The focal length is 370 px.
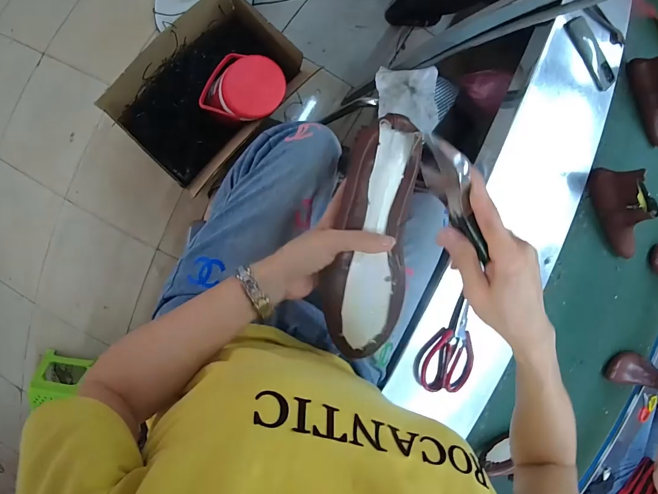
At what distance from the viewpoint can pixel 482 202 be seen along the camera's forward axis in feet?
0.858

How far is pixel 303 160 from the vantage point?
484mm

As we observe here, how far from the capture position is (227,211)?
487 mm

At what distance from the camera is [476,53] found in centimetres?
107.2

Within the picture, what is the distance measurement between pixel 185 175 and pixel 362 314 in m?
0.758

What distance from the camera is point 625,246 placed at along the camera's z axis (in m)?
0.684

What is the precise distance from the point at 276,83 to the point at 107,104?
0.428m

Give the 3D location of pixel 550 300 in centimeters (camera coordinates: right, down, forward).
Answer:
(45.0, 10.8, 66.2)

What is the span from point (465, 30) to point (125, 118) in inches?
33.38

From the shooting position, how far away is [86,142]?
0.980 meters

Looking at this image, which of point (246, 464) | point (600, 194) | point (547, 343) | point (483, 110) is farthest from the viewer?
point (483, 110)

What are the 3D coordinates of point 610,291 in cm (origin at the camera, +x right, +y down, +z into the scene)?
(68.5, 10.4, 72.1)

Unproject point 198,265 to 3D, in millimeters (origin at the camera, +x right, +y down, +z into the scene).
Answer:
(-175, 22, 475)

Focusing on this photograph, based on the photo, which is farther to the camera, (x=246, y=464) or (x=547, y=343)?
(x=547, y=343)

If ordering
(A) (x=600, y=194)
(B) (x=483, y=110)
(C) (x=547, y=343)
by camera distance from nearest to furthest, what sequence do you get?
(C) (x=547, y=343) → (A) (x=600, y=194) → (B) (x=483, y=110)

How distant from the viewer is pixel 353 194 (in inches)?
14.71

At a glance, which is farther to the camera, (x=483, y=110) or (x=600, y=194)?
(x=483, y=110)

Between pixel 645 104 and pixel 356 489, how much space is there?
1.042 meters

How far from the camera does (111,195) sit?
1.044 meters

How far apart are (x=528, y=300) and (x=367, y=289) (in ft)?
0.543

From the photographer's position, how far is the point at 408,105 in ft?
2.586

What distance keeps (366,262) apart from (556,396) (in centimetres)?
23.6
